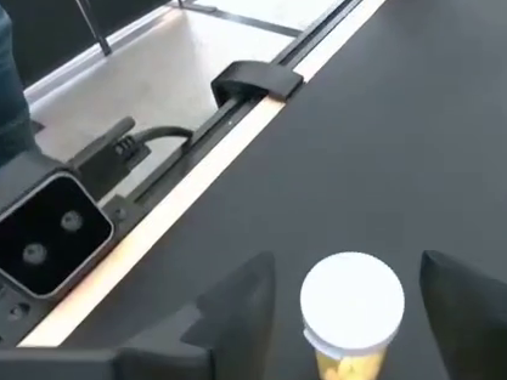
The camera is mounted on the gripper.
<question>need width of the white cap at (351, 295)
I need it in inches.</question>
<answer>1.0</answer>
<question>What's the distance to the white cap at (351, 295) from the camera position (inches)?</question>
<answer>3.9</answer>
